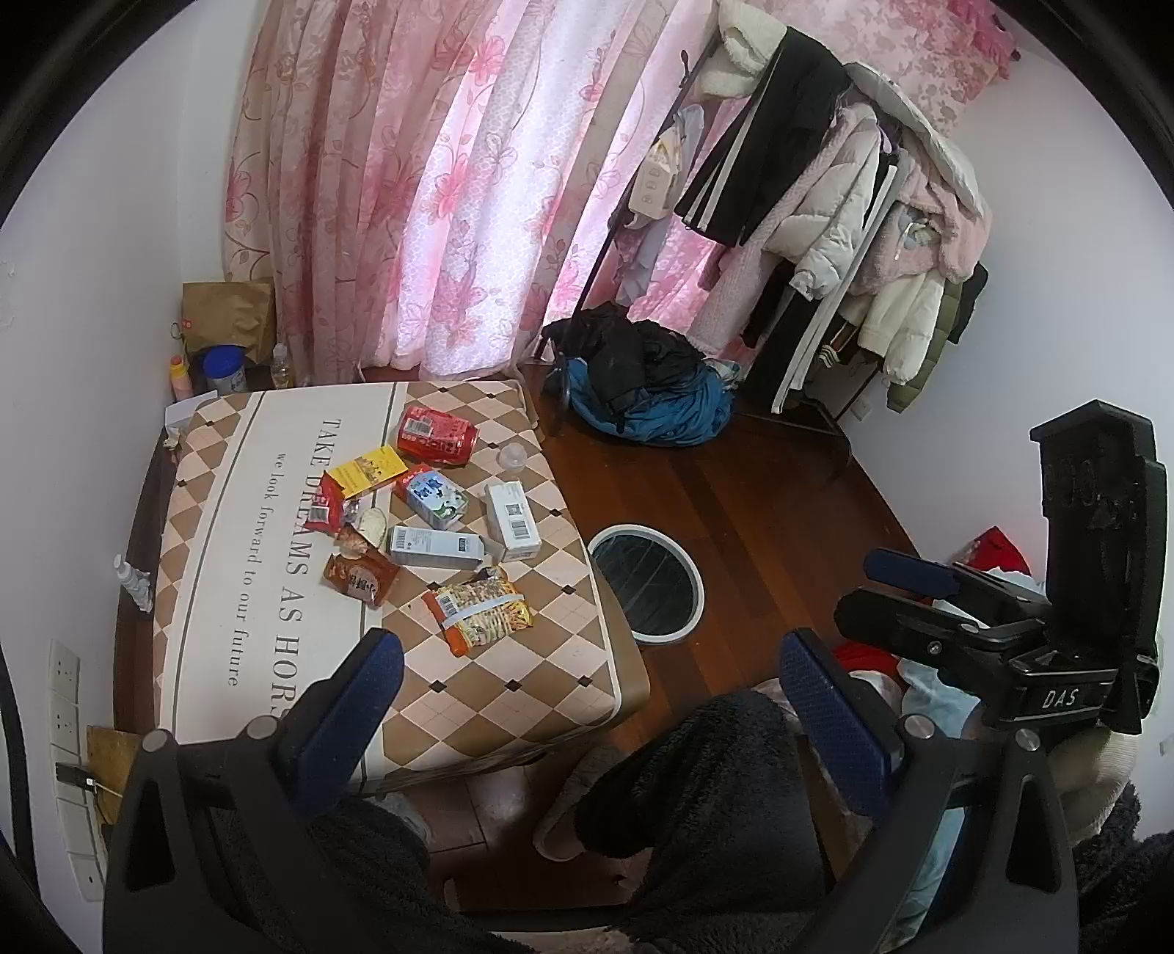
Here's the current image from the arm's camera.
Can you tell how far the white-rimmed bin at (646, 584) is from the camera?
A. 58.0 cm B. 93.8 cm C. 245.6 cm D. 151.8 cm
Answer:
B.
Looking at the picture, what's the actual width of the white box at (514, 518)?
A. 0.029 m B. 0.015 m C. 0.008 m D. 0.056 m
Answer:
D.
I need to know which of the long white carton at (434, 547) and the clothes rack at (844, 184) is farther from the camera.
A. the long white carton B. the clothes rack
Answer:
B.
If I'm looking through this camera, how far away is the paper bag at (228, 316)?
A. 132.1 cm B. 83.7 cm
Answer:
B.
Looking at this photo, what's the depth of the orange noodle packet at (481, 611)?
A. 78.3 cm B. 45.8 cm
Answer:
B.
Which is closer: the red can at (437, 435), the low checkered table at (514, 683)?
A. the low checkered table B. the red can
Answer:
A.
